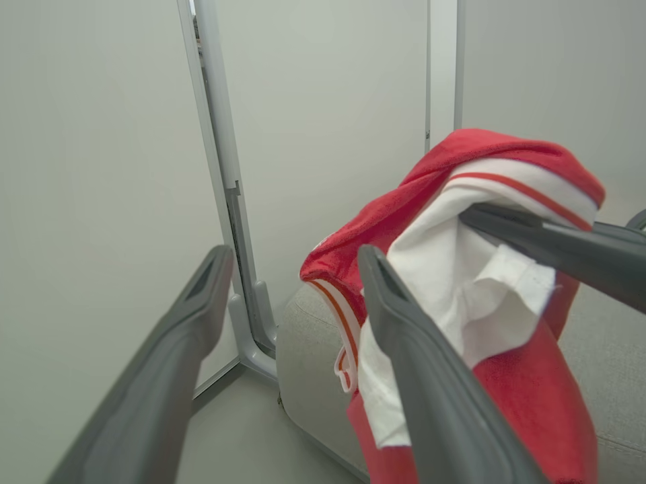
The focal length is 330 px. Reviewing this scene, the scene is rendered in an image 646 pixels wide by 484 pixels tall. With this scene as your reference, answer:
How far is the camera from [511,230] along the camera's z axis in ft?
0.45

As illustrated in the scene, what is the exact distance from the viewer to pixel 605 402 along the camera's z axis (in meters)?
0.32

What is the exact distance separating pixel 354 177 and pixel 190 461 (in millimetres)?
874

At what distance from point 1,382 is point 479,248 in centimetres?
65.1

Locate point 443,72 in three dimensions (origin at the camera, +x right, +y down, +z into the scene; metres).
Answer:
(0.460, -0.651, 1.253)

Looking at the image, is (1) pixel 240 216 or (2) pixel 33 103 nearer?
(2) pixel 33 103

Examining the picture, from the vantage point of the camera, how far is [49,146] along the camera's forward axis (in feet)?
1.47

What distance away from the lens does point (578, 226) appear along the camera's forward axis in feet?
0.43

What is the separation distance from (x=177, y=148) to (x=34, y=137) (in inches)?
8.81

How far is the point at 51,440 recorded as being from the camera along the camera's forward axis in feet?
1.68

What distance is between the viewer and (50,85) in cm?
43.6

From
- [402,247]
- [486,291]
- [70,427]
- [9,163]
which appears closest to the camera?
[486,291]

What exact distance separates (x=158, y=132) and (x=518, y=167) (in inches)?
23.65

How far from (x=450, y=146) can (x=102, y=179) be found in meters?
0.56

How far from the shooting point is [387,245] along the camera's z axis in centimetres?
17.4

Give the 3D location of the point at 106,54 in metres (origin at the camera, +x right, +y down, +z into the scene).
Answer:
(-0.342, -0.298, 0.484)

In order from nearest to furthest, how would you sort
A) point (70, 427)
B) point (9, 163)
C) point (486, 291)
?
1. point (486, 291)
2. point (9, 163)
3. point (70, 427)

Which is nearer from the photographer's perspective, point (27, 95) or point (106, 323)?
point (27, 95)

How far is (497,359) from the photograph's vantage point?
0.452ft

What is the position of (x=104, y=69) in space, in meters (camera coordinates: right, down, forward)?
(-0.345, -0.274, 0.486)

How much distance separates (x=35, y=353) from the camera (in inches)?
18.74

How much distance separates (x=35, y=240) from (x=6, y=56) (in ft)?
0.83

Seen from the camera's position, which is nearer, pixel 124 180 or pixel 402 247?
pixel 402 247
